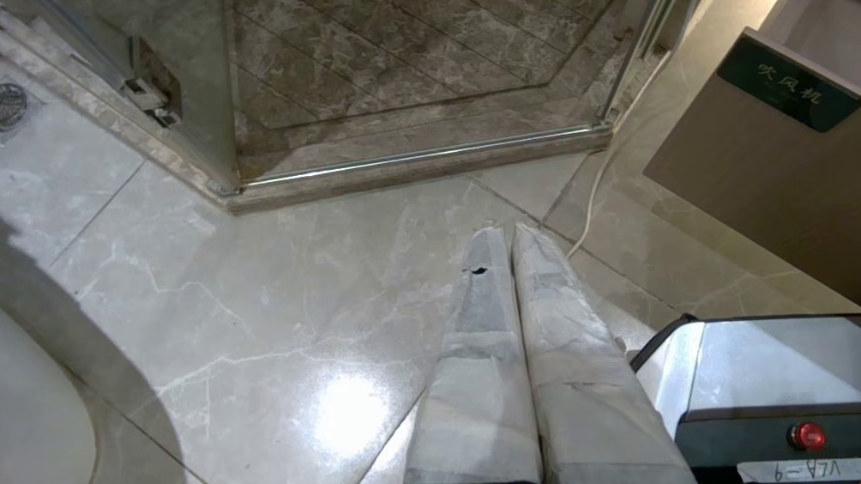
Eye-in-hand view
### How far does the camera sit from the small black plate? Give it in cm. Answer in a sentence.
I'd estimate 41.4 centimetres.

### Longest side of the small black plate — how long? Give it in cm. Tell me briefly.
About 9.6 centimetres, I think.

